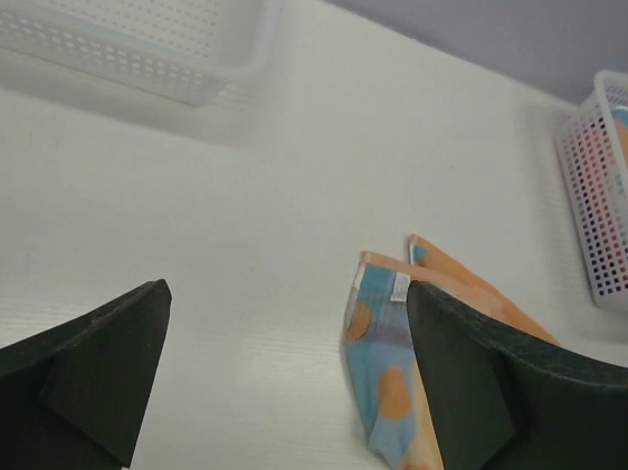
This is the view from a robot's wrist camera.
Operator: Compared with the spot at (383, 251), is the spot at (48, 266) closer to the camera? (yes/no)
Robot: yes
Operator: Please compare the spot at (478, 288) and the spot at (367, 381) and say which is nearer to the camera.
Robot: the spot at (367, 381)
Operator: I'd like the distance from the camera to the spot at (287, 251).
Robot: 44 cm
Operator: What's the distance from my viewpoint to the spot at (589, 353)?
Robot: 56 cm
